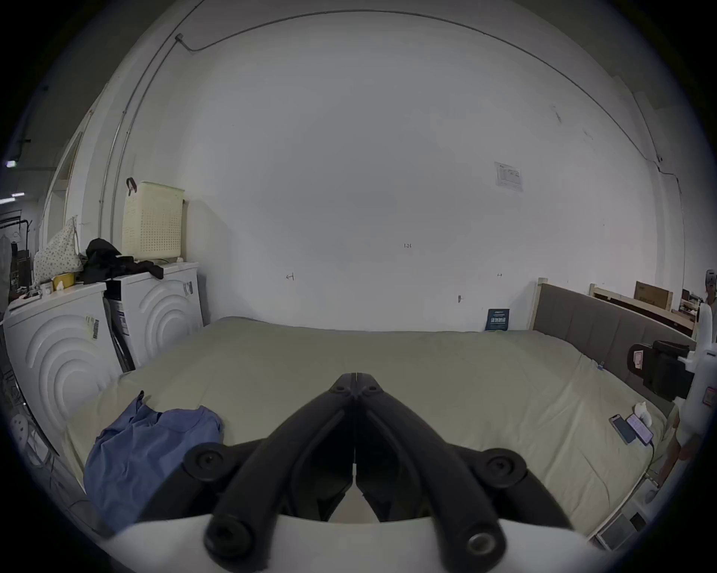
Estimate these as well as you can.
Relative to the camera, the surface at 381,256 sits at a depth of 43.8 inches.
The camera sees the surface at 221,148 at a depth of 39.8 inches.
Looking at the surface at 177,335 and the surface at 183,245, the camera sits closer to the surface at 177,335.
